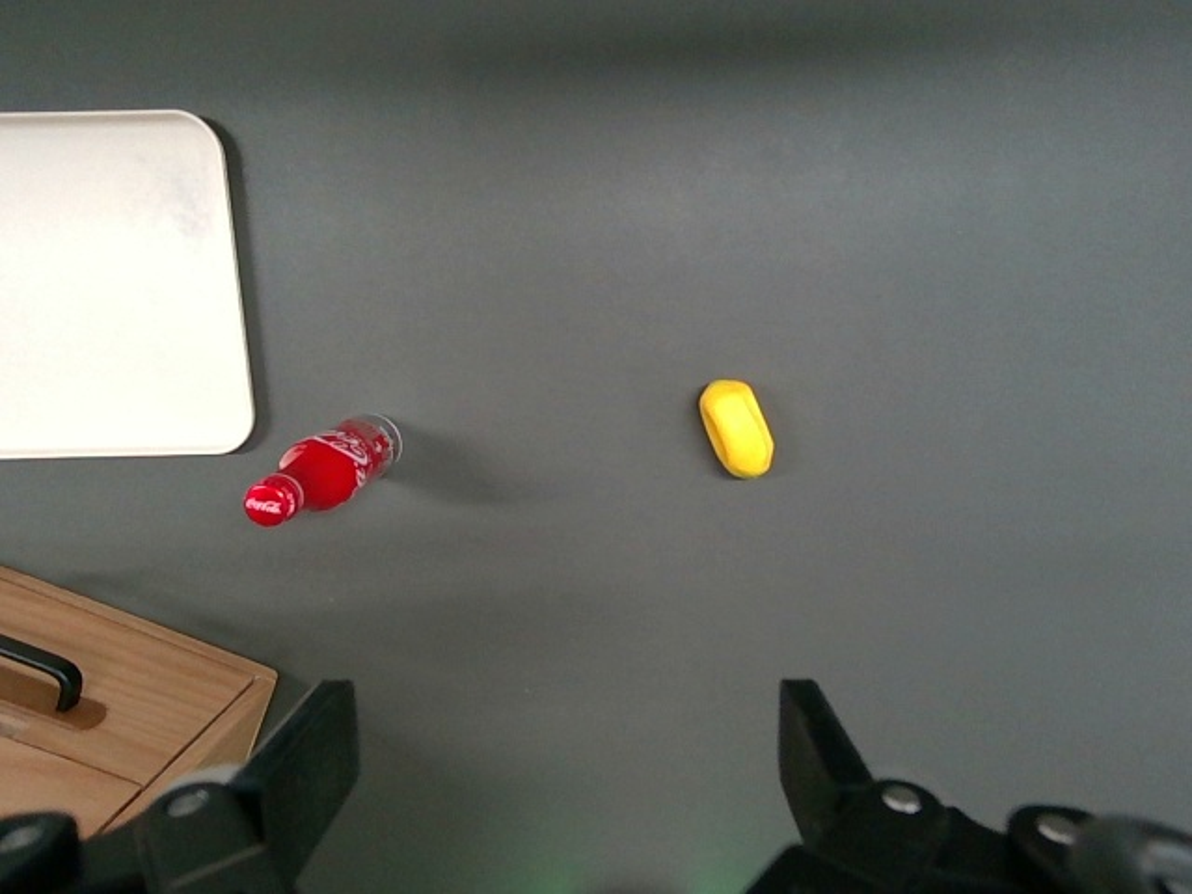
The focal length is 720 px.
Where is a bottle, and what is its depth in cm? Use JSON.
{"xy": [321, 472], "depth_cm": 46.6}
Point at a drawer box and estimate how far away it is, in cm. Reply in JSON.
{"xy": [131, 699], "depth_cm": 53.7}
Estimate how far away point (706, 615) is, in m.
0.626
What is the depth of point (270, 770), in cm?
10.7
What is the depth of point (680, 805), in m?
0.664
